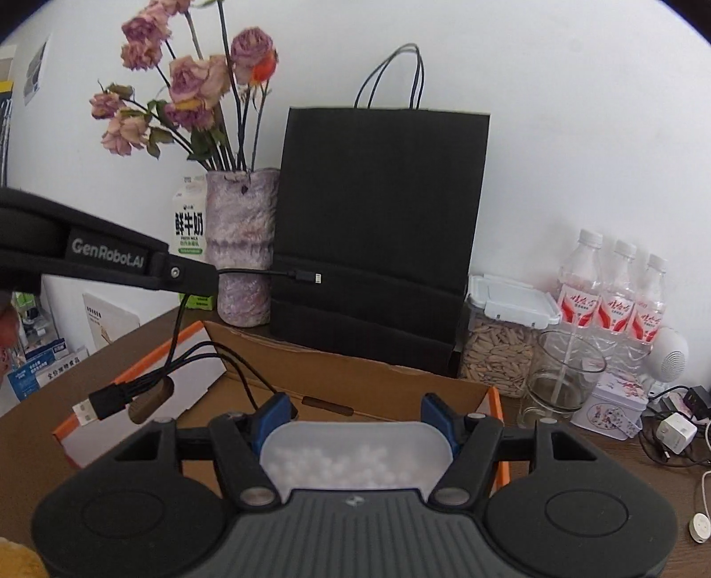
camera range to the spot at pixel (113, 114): 14.6 in
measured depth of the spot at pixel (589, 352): 11.9 in
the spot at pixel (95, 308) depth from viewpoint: 35.9 in
